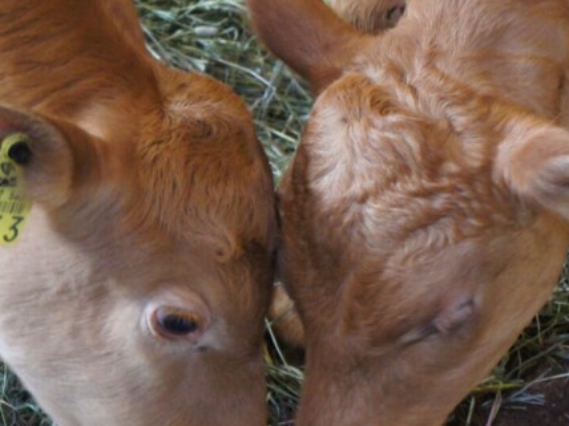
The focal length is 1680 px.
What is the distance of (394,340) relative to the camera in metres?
3.66

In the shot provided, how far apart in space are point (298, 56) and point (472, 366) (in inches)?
32.3

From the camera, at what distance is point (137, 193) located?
352 cm

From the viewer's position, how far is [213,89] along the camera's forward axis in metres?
3.76

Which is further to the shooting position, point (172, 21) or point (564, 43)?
point (172, 21)

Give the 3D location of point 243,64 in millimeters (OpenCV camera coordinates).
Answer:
(-133, -489, 5513)

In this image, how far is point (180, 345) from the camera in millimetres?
3634

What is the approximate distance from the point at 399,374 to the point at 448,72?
67cm

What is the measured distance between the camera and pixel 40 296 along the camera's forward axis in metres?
3.67

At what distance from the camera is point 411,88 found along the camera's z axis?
12.0 feet

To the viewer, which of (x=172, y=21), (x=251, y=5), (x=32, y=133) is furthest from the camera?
(x=172, y=21)

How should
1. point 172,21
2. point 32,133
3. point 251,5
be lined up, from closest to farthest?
point 32,133 < point 251,5 < point 172,21

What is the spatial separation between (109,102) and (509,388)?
136 cm

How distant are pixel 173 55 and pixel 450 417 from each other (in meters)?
1.82

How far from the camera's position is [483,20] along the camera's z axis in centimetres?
374

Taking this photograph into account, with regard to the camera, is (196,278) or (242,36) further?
(242,36)

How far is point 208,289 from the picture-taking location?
11.8 ft

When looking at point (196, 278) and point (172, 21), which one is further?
point (172, 21)

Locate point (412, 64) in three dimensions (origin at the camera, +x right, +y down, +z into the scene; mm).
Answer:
(284, -330, 3723)

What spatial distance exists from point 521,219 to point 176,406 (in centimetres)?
86

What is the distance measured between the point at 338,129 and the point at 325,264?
0.97 feet

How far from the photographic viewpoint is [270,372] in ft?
14.1

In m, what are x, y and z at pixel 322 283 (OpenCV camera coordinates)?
(0.08, 0.15, 3.65)
